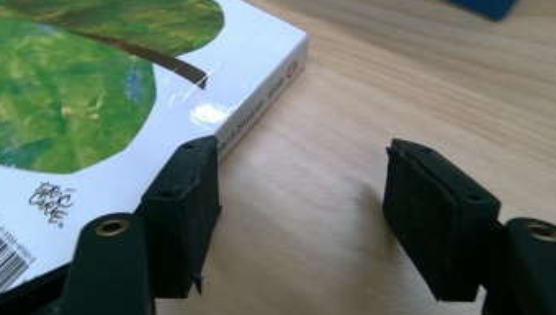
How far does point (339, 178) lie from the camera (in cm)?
11.5

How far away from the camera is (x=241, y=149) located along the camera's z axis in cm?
11.8

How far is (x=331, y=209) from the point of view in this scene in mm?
110

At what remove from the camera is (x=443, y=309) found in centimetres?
9.8

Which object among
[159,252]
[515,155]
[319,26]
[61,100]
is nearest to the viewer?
[159,252]

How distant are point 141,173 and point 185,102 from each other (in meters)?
0.025

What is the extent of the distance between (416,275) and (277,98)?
72 millimetres

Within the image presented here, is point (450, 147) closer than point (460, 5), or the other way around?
point (450, 147)

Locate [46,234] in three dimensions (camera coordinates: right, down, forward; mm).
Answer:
(-54, 18, 81)

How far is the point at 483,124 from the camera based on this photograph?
0.411 ft

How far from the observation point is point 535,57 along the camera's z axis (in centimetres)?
14.0

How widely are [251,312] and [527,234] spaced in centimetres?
6.7

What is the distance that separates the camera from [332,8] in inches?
5.87

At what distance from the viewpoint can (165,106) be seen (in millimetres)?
96

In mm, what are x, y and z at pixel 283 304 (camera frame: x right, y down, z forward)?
(2, 40, 97)

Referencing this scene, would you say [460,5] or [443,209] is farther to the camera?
[460,5]

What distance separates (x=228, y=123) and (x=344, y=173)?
40 millimetres

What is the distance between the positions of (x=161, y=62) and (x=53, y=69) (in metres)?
0.032

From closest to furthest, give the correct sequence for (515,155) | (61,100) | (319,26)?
(61,100) → (515,155) → (319,26)

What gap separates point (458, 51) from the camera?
141 millimetres

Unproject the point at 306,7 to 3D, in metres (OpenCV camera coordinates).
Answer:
(0.012, -0.063, 0.149)

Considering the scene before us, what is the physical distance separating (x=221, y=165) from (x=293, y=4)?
8.0cm
